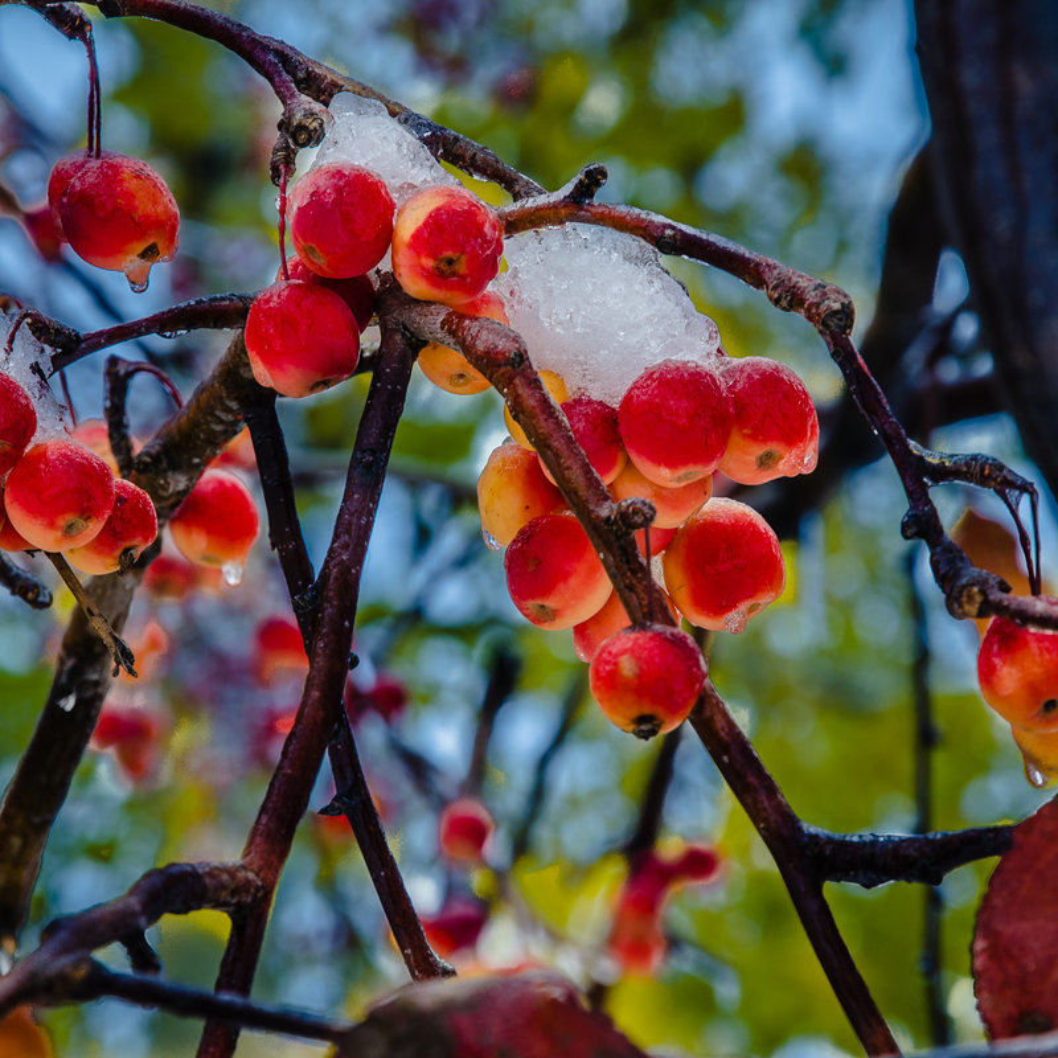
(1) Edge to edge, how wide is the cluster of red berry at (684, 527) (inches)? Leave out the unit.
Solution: 1.4
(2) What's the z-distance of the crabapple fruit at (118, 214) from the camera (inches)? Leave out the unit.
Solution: 7.0
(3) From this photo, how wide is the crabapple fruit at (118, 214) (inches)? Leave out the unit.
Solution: 0.5
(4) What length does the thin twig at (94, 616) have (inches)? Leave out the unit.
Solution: 0.6
